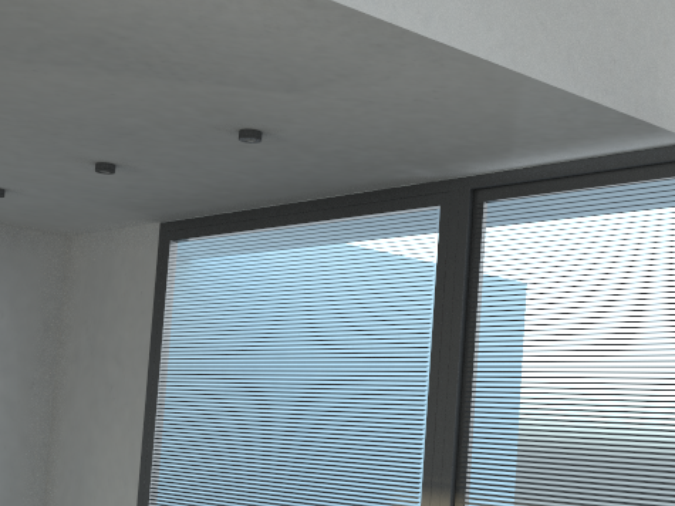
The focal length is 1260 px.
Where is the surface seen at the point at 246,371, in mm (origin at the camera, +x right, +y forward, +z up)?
(-409, 5628, -533)

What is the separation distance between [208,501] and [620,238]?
7.87 feet

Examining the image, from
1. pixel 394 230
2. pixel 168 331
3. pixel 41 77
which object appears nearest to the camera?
pixel 41 77

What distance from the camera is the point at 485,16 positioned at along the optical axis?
135 inches

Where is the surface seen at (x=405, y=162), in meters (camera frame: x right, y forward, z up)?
(0.25, 4.66, 0.33)

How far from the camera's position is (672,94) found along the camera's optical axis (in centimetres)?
402

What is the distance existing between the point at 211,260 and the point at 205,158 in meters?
1.22

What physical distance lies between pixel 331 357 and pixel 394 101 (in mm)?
1618

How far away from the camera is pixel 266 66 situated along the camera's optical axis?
360 cm

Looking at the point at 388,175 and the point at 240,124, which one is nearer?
the point at 240,124

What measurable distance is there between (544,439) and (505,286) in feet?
1.94

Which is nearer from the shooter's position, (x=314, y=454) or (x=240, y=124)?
(x=240, y=124)

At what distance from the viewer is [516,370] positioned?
14.8 feet

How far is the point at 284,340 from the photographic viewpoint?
5.47 m

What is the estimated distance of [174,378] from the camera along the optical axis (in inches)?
236

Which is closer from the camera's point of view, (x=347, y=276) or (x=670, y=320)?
(x=670, y=320)

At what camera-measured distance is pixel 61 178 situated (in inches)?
211

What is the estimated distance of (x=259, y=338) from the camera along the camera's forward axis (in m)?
5.60

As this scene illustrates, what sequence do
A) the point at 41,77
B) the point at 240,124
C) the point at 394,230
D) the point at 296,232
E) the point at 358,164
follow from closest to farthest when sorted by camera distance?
the point at 41,77
the point at 240,124
the point at 358,164
the point at 394,230
the point at 296,232

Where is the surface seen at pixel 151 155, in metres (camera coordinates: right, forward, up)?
(-0.71, 4.82, 0.37)

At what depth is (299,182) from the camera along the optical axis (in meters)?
5.13

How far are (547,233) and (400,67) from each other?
47.9 inches

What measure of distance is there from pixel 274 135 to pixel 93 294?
2598 mm
